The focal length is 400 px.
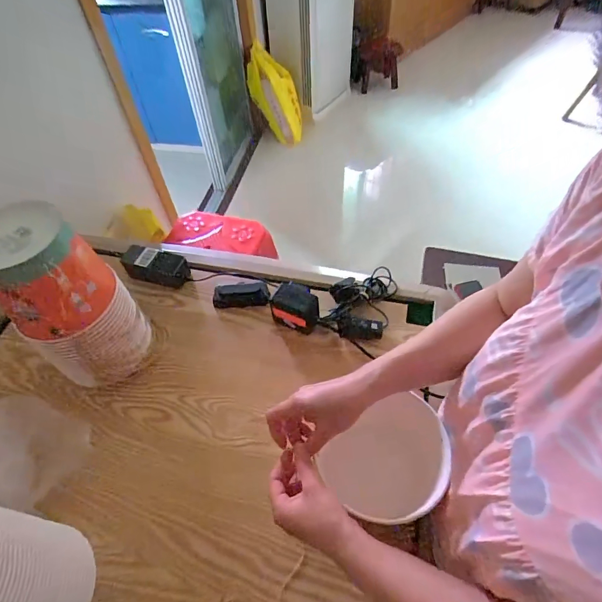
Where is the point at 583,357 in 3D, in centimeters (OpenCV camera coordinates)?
(18.9, 3.9, 26.9)

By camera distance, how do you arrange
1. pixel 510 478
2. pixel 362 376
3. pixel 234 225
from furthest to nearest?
1. pixel 234 225
2. pixel 362 376
3. pixel 510 478

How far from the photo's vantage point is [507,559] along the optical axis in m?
0.278

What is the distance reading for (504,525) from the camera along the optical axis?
283 mm

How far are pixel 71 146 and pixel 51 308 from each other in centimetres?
77.3

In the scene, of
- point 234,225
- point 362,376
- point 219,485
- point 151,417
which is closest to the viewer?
point 362,376

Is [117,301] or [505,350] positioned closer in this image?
[505,350]

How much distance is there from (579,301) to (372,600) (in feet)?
1.422

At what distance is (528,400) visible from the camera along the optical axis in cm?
30.3

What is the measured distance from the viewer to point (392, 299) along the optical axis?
2.436ft

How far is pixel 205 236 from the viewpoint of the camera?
43.86 inches

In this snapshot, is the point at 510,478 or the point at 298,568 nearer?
the point at 510,478

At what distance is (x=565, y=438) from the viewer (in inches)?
10.46

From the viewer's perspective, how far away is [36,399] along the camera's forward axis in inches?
25.40

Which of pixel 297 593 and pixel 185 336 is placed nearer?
pixel 297 593

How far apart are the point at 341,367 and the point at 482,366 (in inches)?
13.45

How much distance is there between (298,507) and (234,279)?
0.471m

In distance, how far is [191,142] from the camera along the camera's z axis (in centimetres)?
239.7

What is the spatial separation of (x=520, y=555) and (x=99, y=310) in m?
0.548

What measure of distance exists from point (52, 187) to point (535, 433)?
48.58 inches

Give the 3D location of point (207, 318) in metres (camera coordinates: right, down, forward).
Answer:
(-0.178, 0.036, 0.739)

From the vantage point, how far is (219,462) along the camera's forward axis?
1.928ft

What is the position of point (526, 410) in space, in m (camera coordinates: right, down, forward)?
(0.171, 0.084, 0.302)
